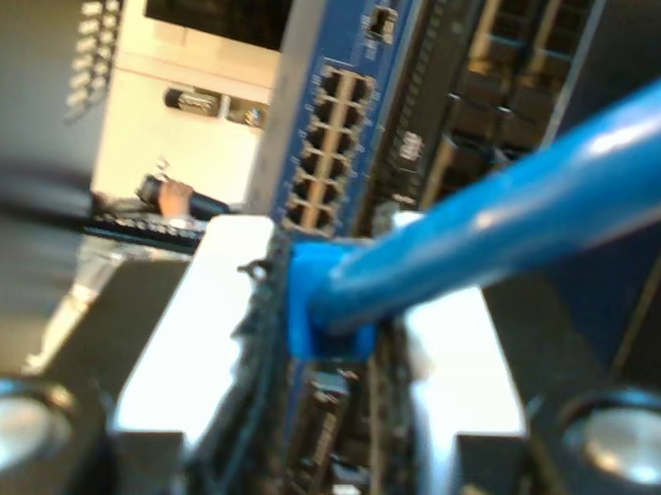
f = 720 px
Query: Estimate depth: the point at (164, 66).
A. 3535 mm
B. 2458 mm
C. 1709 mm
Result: B
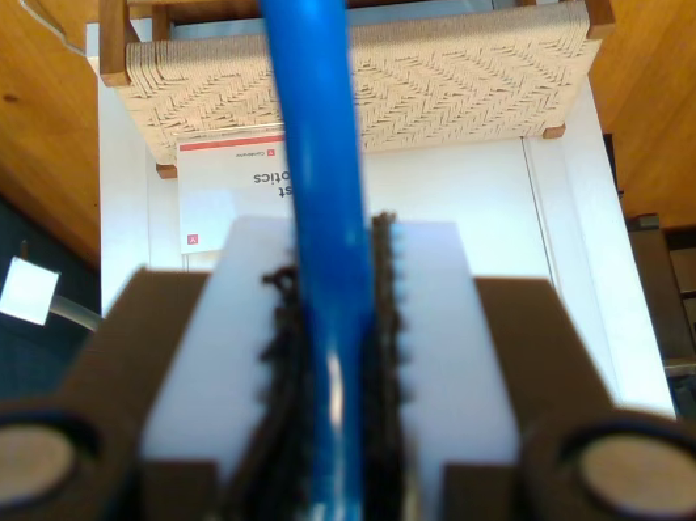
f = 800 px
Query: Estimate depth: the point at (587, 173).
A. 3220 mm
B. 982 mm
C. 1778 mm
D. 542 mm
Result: C
